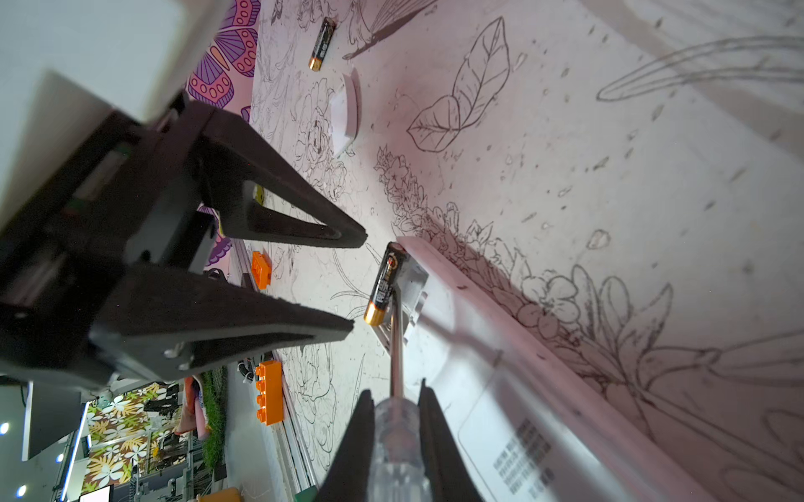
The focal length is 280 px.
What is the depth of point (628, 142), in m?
0.083
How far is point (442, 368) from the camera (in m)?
0.118
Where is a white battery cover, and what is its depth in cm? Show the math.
Position in the image: (346, 113)
Opposite edges: (343, 74), (344, 150)
Apparent size = sqrt((344 - 343)**2 + (150 - 74)**2) = 76 px
Actual size ~ 6.2 cm
Depth = focal length * actual size / apparent size = 280 * 6.2 / 76 = 22.8 cm
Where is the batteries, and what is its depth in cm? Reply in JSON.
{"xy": [385, 285], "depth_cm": 14.3}
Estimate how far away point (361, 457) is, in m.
0.065
